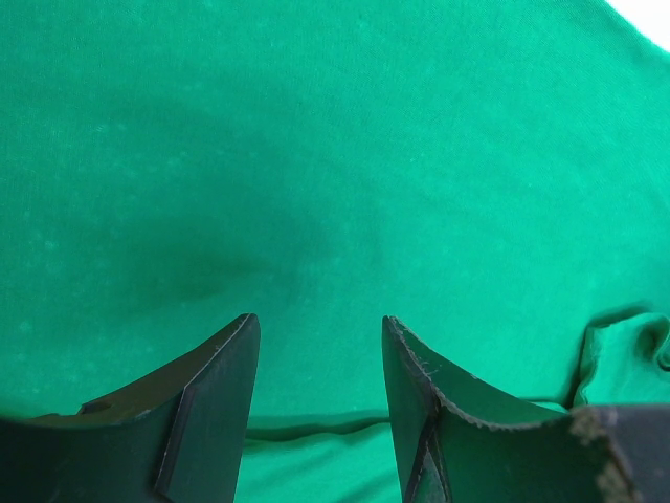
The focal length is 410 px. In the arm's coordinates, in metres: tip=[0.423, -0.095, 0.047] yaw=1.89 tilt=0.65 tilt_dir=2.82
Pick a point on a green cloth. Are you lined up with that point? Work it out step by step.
Green cloth: pixel (325, 168)
Spot straight below the gripper: (288, 285)
Error right in the picture ≈ 0.018 m
Error up in the picture ≈ 0.050 m
Picture right, in the arm's axes = (cos(yaw), sin(yaw)) = (cos(1.89), sin(1.89)) = (-0.314, 0.949)
Picture up, in the arm's axes = (-sin(yaw), cos(yaw)) = (-0.949, -0.314)
Move = error right × picture right + error up × picture up = 0.018 × (-0.314, 0.949) + 0.050 × (-0.949, -0.314) = (-0.053, 0.001) m
New position = tip + move = (0.423, -0.095) + (-0.053, 0.001) = (0.370, -0.094) m
Distance to move = √((-0.053)² + 0.001²) = 0.053 m
Lined up (within 0.02 m)? 0.053 ≥ 0.02, so no
